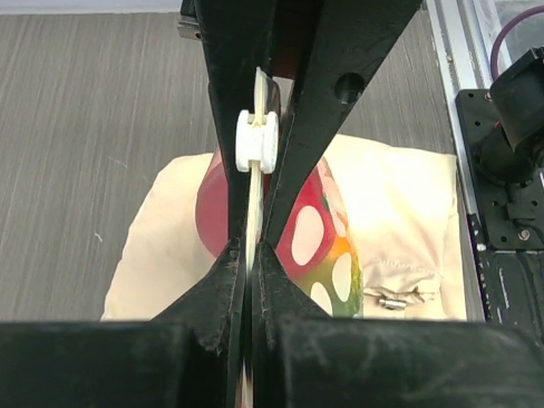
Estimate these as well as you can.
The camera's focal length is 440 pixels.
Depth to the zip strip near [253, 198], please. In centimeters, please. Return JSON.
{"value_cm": 13}
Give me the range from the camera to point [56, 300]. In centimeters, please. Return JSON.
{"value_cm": 43}
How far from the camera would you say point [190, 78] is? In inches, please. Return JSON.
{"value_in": 22}
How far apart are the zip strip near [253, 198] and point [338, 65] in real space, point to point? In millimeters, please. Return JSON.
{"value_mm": 43}
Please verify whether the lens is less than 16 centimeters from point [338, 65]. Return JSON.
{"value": true}
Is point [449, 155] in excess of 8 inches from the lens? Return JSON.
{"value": true}
